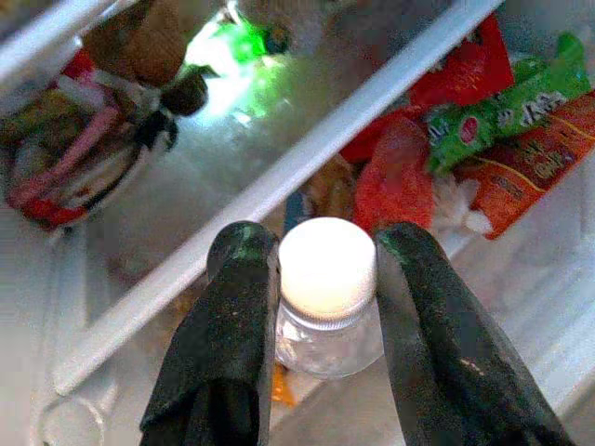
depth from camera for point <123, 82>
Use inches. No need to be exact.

14

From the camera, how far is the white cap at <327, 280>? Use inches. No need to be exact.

4

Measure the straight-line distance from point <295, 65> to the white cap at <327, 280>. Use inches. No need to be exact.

17

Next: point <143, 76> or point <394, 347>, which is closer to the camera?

point <394, 347>

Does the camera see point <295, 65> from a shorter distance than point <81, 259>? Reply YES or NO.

NO.

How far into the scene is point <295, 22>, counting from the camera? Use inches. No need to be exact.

17

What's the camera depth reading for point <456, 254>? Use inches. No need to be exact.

16

